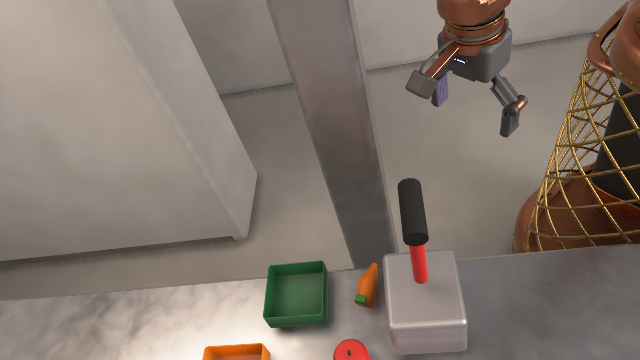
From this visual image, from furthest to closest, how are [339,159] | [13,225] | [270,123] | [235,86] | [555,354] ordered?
[235,86] → [270,123] → [13,225] → [339,159] → [555,354]

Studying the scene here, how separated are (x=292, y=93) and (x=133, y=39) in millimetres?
1416

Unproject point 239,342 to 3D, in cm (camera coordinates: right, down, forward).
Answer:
(-17.4, 35.2, 100.7)

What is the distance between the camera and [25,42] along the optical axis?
1.336 m

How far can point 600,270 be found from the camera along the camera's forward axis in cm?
93.3

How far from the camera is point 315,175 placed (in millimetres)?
2247

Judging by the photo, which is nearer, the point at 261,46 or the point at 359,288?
the point at 359,288

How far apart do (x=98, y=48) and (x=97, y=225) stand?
94.9cm

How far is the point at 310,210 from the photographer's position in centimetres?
211.2

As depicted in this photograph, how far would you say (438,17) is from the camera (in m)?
2.429

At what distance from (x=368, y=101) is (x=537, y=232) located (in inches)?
32.22

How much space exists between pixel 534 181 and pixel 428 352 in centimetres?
130.0

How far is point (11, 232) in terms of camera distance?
2.082 metres

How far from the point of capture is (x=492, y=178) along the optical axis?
2.002 meters

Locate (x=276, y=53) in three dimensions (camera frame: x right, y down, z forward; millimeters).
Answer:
(-245, -713, 2621)

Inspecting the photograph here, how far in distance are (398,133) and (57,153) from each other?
148.4 centimetres

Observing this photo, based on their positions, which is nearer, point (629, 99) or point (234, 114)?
point (629, 99)

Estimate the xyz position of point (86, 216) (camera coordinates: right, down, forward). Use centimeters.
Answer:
(-99.1, 15.5, 197.4)

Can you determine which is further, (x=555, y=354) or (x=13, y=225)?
(x=13, y=225)

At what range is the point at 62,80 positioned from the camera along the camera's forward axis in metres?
1.435

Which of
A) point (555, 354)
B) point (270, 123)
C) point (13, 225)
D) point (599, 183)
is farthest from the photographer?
point (270, 123)

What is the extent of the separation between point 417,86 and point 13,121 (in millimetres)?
1563

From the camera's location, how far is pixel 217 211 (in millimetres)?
1921
